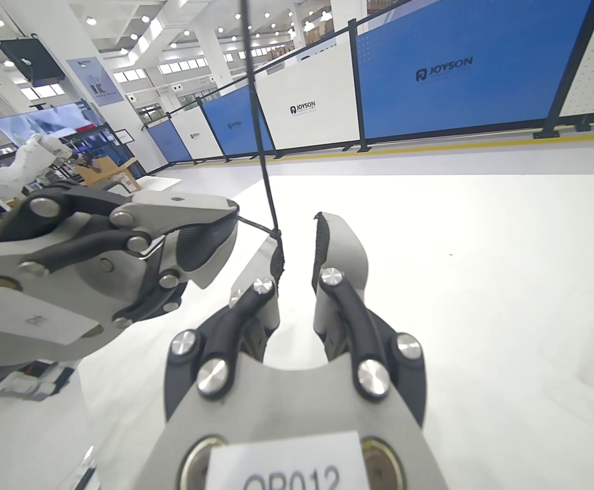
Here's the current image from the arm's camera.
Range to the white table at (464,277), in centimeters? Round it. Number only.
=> 23
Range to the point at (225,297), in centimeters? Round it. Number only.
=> 31
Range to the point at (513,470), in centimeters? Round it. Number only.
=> 12
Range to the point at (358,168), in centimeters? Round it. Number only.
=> 203
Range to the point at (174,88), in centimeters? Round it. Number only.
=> 508
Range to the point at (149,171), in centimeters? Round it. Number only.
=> 465
